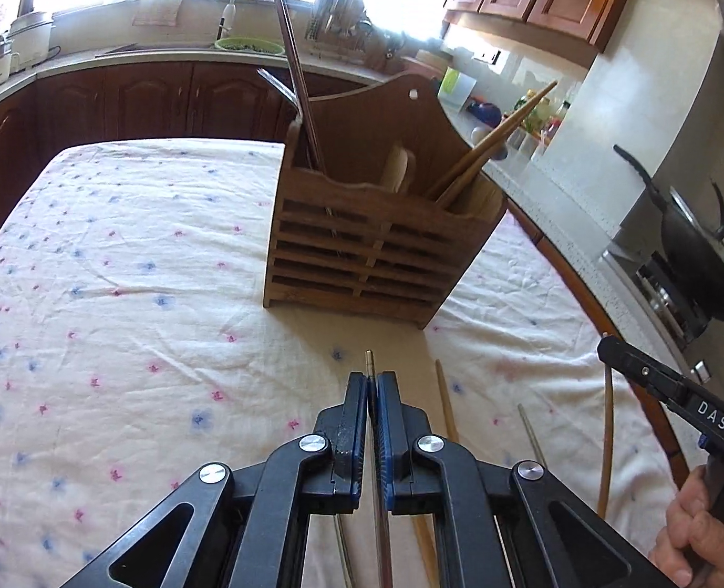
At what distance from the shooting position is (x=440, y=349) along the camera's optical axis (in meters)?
0.271

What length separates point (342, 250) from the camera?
0.701ft

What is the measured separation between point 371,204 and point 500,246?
0.332 metres

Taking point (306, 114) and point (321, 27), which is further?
point (321, 27)

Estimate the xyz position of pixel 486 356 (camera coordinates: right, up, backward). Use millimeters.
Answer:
(116, -58, -282)

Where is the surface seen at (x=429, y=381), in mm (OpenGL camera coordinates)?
(53, -68, -244)

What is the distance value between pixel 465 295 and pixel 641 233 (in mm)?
701

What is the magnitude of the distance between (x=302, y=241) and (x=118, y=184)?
277 mm

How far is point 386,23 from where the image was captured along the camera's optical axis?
1144 mm

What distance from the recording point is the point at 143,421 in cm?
15.1

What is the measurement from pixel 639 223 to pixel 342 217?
2.730ft

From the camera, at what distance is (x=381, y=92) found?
19.4 centimetres

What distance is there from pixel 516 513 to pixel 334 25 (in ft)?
5.336

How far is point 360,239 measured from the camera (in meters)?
0.211

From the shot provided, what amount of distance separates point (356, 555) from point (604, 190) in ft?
2.975

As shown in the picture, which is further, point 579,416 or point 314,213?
point 579,416

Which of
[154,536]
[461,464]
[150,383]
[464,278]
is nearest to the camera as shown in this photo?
[154,536]

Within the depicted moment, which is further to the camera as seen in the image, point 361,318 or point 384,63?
point 384,63

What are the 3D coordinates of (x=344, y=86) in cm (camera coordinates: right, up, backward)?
(-6.8, 77.9, -104.3)

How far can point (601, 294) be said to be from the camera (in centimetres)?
40.2

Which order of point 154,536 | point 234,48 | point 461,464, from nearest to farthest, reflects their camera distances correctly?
point 154,536 < point 461,464 < point 234,48

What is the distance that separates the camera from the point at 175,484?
134mm

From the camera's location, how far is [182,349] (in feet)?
0.634
